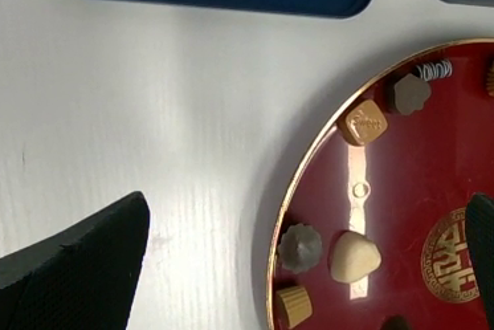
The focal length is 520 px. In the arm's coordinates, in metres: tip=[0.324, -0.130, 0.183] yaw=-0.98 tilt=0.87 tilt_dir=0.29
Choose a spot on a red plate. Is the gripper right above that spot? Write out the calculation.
Red plate: at (400, 188)
Where the gripper would land: (213, 160)
Error right in the picture: about 0.123 m
Error up in the picture: about -0.023 m
Picture right, in the arm's axes = (cos(yaw), sin(yaw)) = (cos(-0.98), sin(-0.98)) = (0.557, -0.830)
Picture up, in the arm's axes = (-sin(yaw), cos(yaw)) = (0.830, 0.557)
Move = error right * picture right + error up * picture up = 0.123 * (0.557, -0.830) + (-0.023) * (0.830, 0.557) = (0.049, -0.115) m
Target = tip + move = (0.324, -0.130) + (0.049, -0.115) = (0.373, -0.245) m
Length of the move = sqrt(0.049^2 + (-0.115)^2) = 0.125 m
Lined up (within 0.02 m)? 0.125 >= 0.02, so no
